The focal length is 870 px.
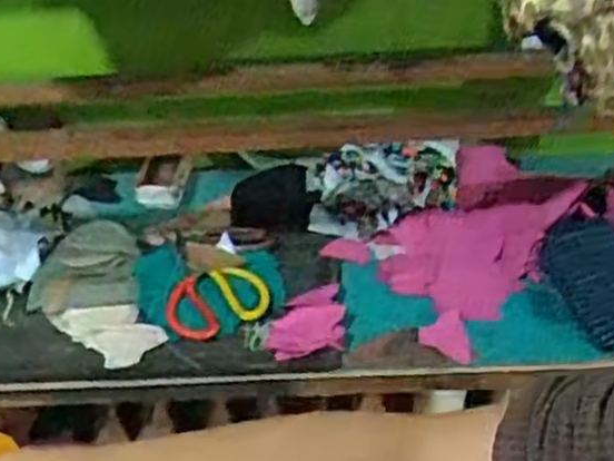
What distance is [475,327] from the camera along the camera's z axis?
1041mm

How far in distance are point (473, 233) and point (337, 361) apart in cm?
26.8

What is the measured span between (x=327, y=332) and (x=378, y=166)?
0.259 metres

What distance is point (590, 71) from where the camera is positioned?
0.731m

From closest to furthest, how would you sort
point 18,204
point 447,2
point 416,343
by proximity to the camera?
point 416,343 → point 447,2 → point 18,204

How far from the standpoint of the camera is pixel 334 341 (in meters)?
1.030

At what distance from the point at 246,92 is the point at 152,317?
0.318 m

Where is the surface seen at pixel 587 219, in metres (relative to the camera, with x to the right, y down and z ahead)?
(0.359, -0.014, 1.098)

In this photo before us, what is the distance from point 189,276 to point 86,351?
0.514 feet

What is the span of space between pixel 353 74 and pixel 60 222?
496 mm

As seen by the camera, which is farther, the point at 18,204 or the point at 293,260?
the point at 18,204

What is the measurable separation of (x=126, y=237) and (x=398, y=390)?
1.424 feet

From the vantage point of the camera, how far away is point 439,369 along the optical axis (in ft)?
3.333

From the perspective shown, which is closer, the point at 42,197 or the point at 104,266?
the point at 104,266

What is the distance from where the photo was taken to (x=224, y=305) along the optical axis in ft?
3.509

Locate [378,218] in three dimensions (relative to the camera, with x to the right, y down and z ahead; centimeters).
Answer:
(9.8, -1.6, 118.0)

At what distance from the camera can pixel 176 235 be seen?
1200mm

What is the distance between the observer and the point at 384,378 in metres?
1.022

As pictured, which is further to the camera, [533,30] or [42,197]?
[42,197]

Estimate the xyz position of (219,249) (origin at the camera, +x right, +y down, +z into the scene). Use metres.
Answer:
(-0.112, 0.025, 1.120)

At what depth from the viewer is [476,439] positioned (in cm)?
39.6

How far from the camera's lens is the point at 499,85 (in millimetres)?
1077

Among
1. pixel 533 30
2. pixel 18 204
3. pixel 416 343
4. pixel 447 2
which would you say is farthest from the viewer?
pixel 18 204
